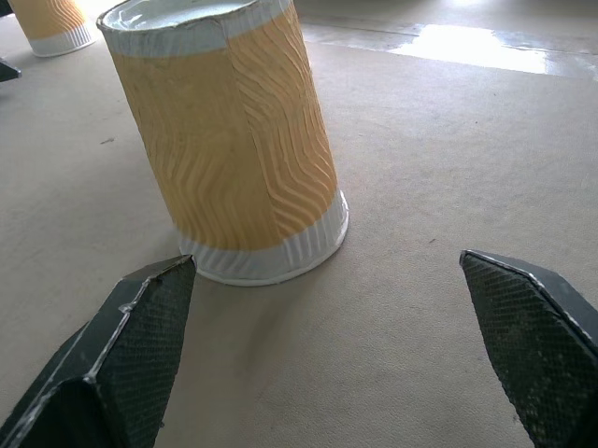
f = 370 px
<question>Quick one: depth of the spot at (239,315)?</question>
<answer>around 0.127 m</answer>
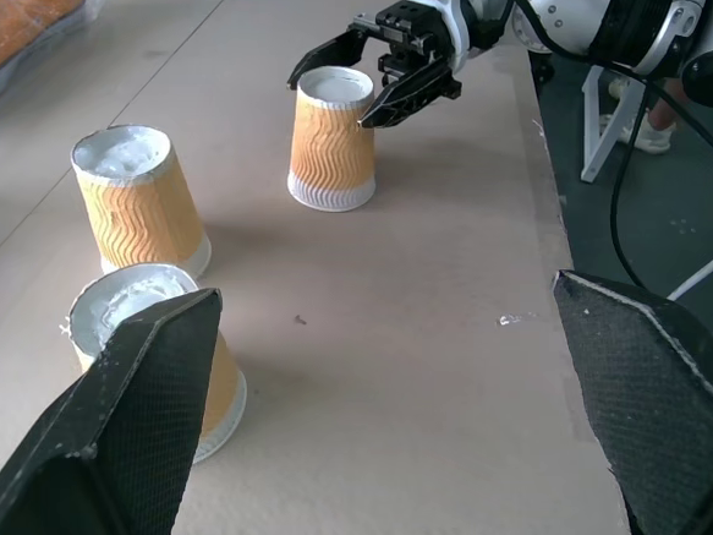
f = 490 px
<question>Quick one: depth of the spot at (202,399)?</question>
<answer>around 0.087 m</answer>
